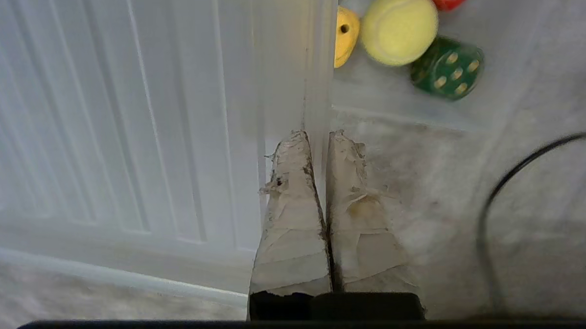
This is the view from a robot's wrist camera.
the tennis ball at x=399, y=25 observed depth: 277 mm
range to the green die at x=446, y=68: 298 mm
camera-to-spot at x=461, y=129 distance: 372 mm
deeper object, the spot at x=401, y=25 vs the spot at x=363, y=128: The spot at x=363, y=128
